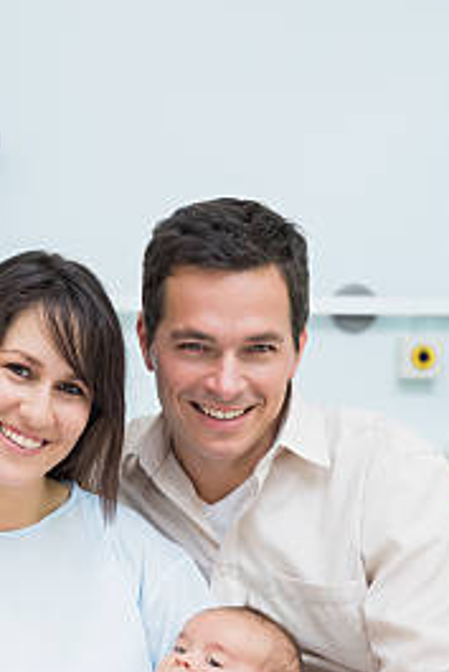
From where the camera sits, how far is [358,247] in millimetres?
3008

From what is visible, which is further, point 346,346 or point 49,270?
point 346,346

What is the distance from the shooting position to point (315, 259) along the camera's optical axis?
299cm

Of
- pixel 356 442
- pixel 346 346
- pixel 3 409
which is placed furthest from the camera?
pixel 346 346

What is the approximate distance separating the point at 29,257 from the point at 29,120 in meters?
1.41

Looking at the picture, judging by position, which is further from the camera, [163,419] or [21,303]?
[163,419]

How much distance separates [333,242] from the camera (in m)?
3.00

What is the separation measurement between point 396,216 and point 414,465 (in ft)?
4.47

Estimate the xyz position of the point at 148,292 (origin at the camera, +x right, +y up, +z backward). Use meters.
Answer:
(-0.12, 0.07, -1.86)

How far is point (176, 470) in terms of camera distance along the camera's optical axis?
1.91 meters

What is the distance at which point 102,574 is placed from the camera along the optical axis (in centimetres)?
163

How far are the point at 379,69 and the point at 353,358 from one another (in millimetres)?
721

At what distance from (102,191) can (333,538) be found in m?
1.43

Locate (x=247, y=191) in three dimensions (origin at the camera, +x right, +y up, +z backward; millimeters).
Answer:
(54, 352, -2989)

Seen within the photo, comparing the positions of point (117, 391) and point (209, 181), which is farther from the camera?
point (209, 181)

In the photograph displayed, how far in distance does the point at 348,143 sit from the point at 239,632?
1.74 metres

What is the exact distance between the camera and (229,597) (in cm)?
176

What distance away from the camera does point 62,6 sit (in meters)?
2.97

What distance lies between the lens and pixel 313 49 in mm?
3046

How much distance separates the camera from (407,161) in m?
3.06

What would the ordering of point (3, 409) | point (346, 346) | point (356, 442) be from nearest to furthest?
point (3, 409) < point (356, 442) < point (346, 346)

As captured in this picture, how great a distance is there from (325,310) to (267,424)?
114 cm

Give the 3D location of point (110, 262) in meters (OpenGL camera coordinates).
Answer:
(-0.28, 0.18, -2.92)
